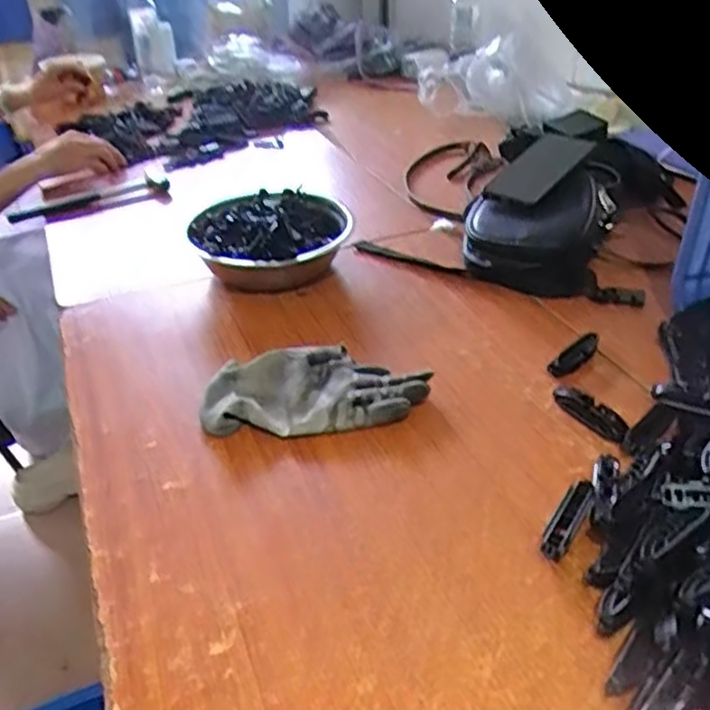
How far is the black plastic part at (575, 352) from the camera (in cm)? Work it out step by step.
Opposite edges: (551, 375), (598, 336)
Real size parallel to the image plane ≈ 6.0 cm
Apparent size = sqrt((598 - 551)^2 + (375 - 336)^2) = 61 px
Focal length ≈ 700 px
Depth = focal length * real size / apparent size = 700 * 6.0 / 61 = 68.9 cm
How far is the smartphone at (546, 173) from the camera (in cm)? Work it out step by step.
Opposite edges: (483, 192), (595, 142)
Real size parallel to the image plane ≈ 15.4 cm
Apparent size = sqrt((595 - 483)^2 + (192 - 142)^2) = 123 px
Depth = focal length * real size / apparent size = 700 * 15.4 / 123 = 87.6 cm
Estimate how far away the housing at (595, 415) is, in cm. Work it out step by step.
Opposite edges: (554, 389), (625, 437)
Real size parallel to the image plane ≈ 7.5 cm
Apparent size = sqrt((625 - 554)^2 + (437 - 389)^2) = 86 px
Depth = focal length * real size / apparent size = 700 * 7.5 / 86 = 61.0 cm
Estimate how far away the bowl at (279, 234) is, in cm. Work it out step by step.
Opposite edges: (186, 231), (352, 231)
Real size parallel to the image plane ≈ 20.6 cm
Apparent size = 352 - 186 = 166 px
Depth = focal length * real size / apparent size = 700 * 20.6 / 166 = 86.9 cm
